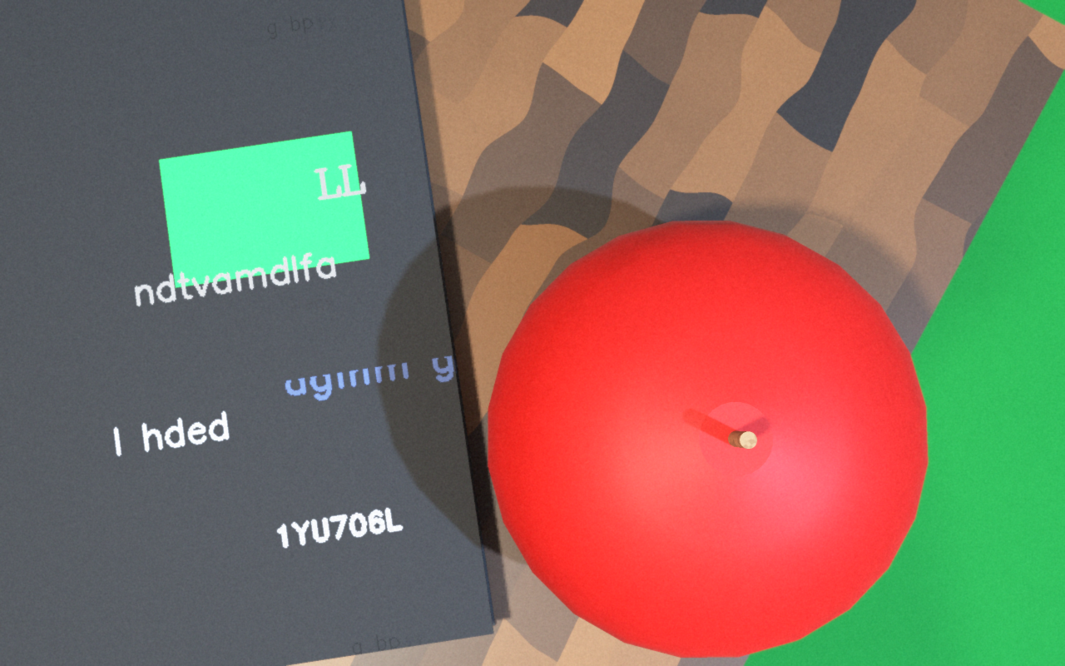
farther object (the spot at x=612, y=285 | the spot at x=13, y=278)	The spot at x=13, y=278
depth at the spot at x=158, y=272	10 in
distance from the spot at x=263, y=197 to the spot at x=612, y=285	4 in
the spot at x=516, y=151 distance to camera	10 in
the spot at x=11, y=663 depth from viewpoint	9 in
